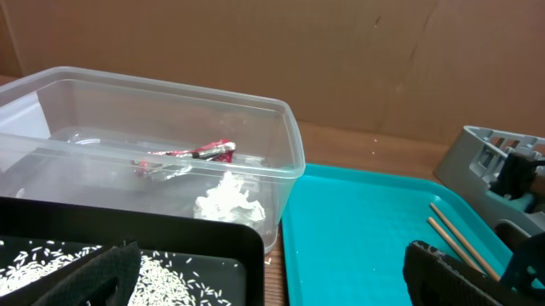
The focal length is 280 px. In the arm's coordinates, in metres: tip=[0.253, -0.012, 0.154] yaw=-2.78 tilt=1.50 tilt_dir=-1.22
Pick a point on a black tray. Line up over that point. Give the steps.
Black tray: pixel (222, 246)
Going straight down, the gripper lands: below the image
Gap right in the image: about -0.021 m
Gap up in the image: about 0.126 m
Image right, in the arm's axes = (cos(yaw), sin(yaw)) = (cos(-2.78), sin(-2.78)) = (-0.935, -0.354)
Image up, in the arm's axes = (-sin(yaw), cos(yaw)) = (0.354, -0.935)
Move = gap right * image right + gap up * image up = -0.021 * (-0.935, -0.354) + 0.126 * (0.354, -0.935) = (0.064, -0.110) m
Target = tip + move = (0.253, -0.012) + (0.064, -0.110) = (0.317, -0.122) m
Length of the move = sqrt(0.064^2 + (-0.110)^2) = 0.127 m
Lined up before the move (within 0.02 m)? 0.127 >= 0.02, so no
